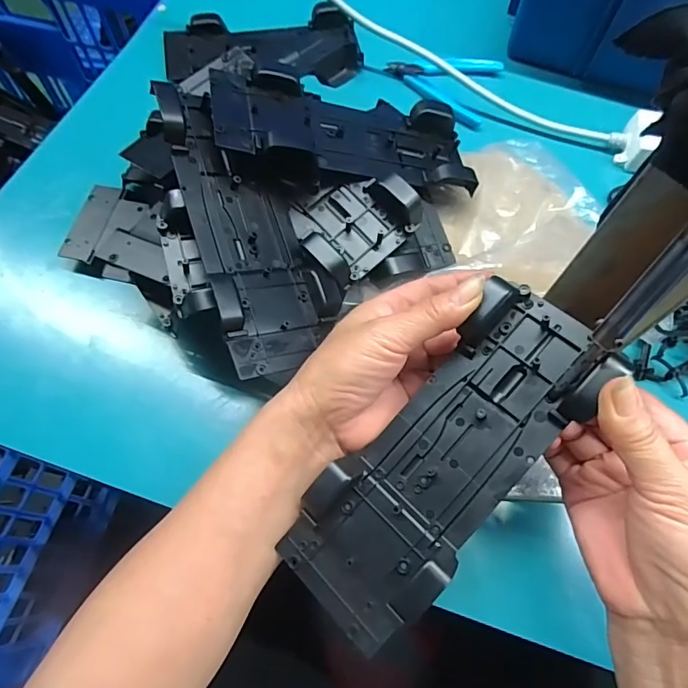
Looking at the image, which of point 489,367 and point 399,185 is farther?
point 399,185

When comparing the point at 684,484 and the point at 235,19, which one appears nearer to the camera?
the point at 684,484

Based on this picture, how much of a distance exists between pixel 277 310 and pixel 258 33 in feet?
1.225

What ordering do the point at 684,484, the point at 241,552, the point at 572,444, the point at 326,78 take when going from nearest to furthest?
the point at 684,484 → the point at 241,552 → the point at 572,444 → the point at 326,78

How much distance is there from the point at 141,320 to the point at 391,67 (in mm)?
360

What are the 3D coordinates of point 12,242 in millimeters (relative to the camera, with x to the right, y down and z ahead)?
(-258, -78, 366)

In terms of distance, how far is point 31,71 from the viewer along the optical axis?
28.67 inches

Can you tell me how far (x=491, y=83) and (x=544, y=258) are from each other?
243 millimetres

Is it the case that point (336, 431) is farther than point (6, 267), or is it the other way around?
point (6, 267)

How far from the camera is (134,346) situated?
0.343 meters

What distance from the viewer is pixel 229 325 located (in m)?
0.255

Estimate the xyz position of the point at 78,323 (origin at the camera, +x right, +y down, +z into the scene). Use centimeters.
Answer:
(-19.8, -1.5, 34.9)

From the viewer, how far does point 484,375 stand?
0.248 m

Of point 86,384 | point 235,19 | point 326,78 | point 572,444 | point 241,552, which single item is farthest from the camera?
point 235,19

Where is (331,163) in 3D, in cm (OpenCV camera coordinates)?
(-0.9, -12.2, 31.8)

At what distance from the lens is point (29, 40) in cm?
68.1

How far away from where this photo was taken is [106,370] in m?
0.340

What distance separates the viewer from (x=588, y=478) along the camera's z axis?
25.3 centimetres

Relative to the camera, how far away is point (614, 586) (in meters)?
0.216

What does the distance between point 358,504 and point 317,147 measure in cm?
23.0

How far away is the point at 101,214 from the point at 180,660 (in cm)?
31.5

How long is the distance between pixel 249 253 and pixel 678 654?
29.5 cm

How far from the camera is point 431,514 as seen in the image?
23.7cm
